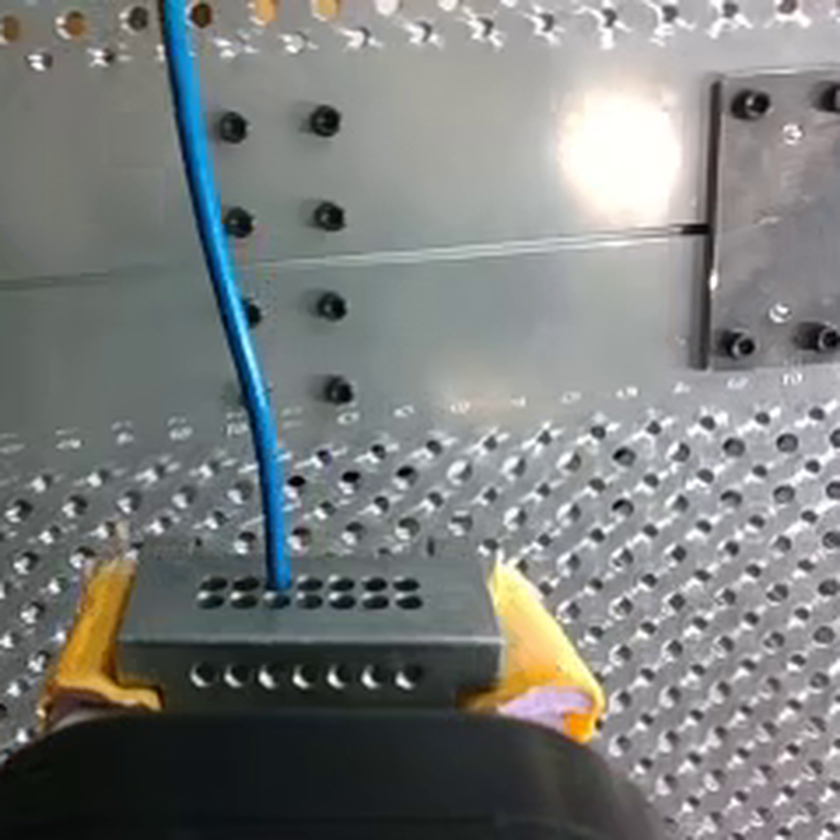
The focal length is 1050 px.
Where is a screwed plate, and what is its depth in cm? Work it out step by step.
Position in the image: (785, 218)
Edge pixels: (774, 365), (791, 71)
Span in pixels = sqrt((791 - 774)^2 + (365 - 71)^2) = 294 px
Physical span: about 9.8 cm
Distance from the camera = focal length * physical span / span in pixels = 1050 * 9.8 / 294 = 35.0 cm
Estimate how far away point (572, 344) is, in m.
0.373
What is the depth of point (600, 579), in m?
0.400
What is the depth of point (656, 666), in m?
0.412
